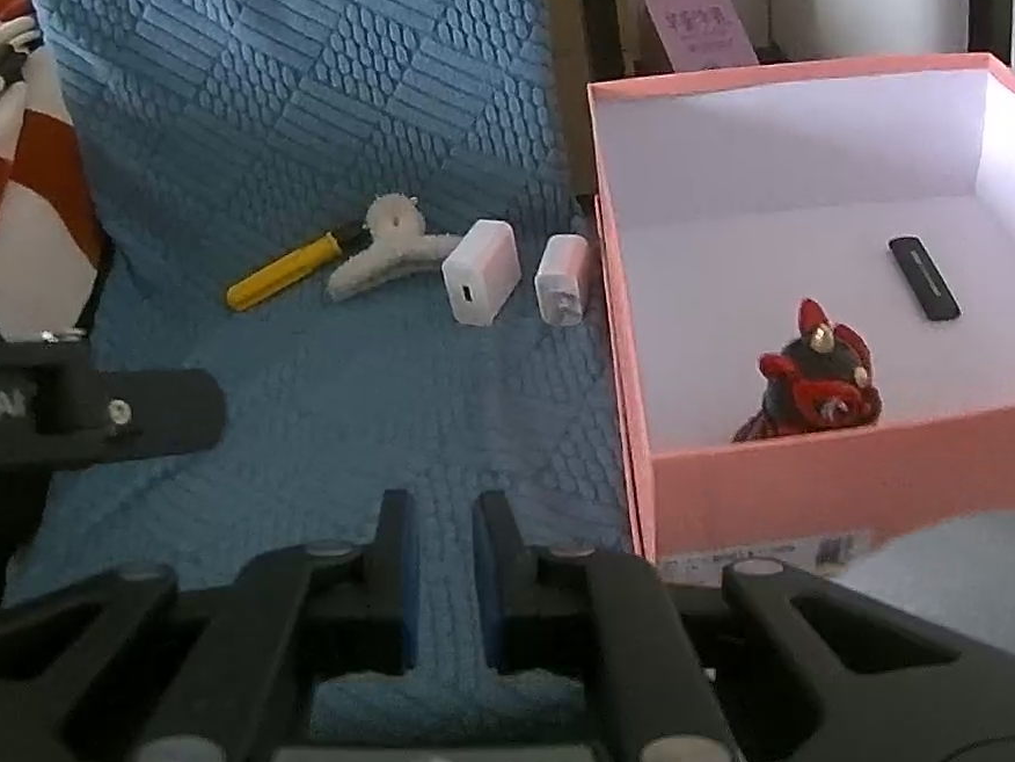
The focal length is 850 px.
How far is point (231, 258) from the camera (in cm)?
65.0
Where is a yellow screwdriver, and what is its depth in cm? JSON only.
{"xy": [348, 239], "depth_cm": 64.5}
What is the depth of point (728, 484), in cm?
28.8
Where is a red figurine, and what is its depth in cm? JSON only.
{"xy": [817, 376], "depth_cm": 35.9}
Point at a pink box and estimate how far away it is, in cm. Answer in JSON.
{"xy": [766, 187], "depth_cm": 59.0}
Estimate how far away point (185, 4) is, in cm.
56.7
